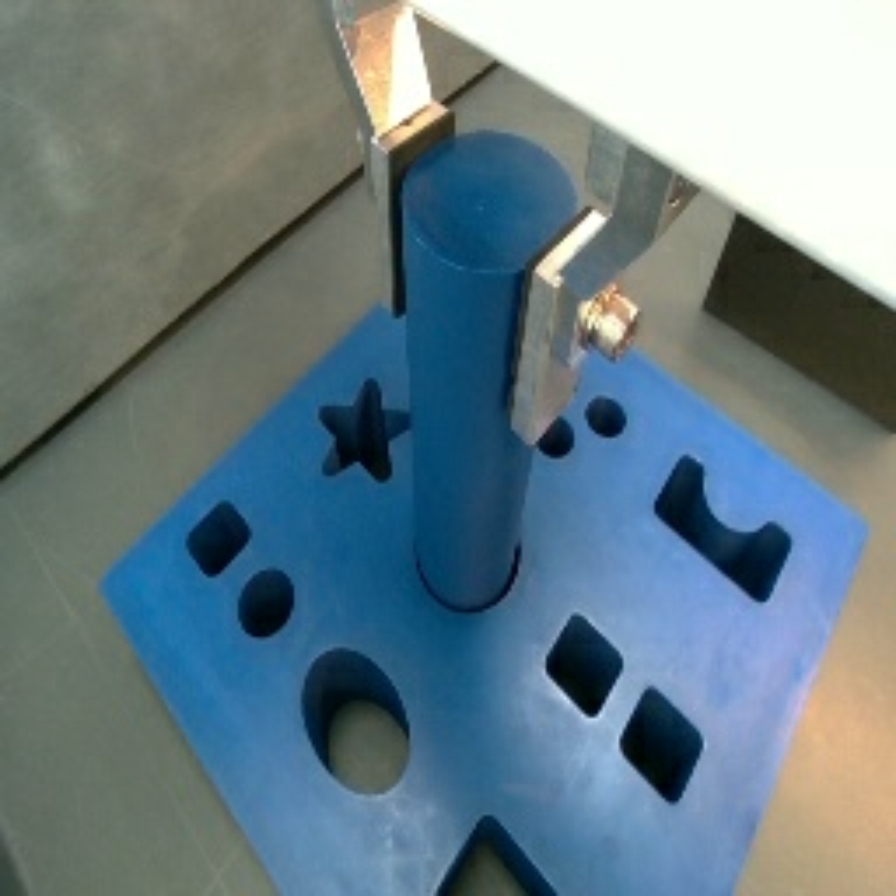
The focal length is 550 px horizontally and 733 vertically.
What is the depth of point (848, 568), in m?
0.215
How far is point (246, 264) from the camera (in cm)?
37.6
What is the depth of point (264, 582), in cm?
22.5
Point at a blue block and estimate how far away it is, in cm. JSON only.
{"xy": [624, 719], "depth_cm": 19.2}
